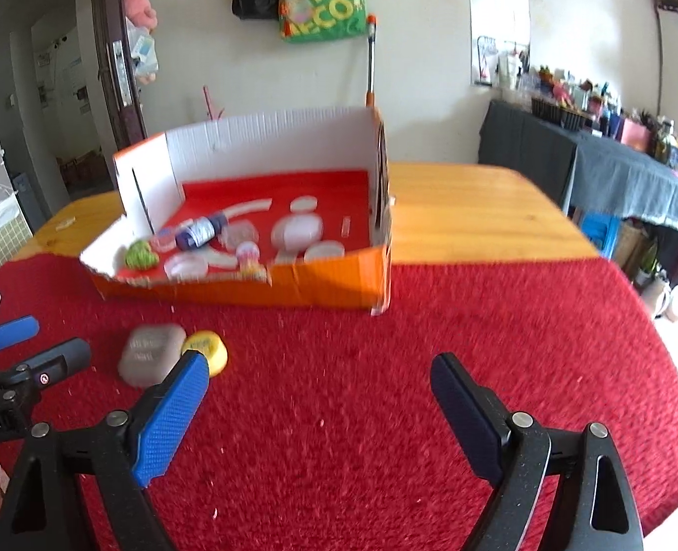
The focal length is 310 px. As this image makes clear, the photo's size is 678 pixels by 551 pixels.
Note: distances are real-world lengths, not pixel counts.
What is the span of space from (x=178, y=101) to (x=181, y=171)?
3.055ft

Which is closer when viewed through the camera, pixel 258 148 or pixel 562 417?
pixel 562 417

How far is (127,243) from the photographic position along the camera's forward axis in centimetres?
27.9

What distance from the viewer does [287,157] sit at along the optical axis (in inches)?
13.59

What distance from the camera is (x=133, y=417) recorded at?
0.063 metres

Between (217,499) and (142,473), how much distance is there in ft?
0.364

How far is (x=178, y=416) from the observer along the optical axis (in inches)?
3.05

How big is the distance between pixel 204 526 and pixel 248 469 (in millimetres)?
46

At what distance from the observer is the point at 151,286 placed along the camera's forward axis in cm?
22.8

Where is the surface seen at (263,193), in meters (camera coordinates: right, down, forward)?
(-0.094, -0.104, 0.368)

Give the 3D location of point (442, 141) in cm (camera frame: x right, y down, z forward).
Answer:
(45.3, -57.7, 117.0)

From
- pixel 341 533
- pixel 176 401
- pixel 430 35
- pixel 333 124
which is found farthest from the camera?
pixel 430 35

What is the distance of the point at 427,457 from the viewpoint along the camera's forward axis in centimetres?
15.1

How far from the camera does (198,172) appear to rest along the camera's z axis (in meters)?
0.349

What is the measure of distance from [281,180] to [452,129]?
108.4 centimetres

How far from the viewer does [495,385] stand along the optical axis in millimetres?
181

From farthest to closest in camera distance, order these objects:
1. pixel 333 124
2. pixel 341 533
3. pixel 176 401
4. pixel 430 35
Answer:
pixel 430 35
pixel 333 124
pixel 341 533
pixel 176 401

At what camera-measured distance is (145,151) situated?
0.951 feet

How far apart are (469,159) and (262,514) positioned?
1424 millimetres

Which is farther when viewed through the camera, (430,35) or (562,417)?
(430,35)

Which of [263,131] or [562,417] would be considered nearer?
[562,417]

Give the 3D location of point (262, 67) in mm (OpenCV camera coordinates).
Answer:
(-270, -782, 915)

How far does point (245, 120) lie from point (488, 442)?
1.209 ft
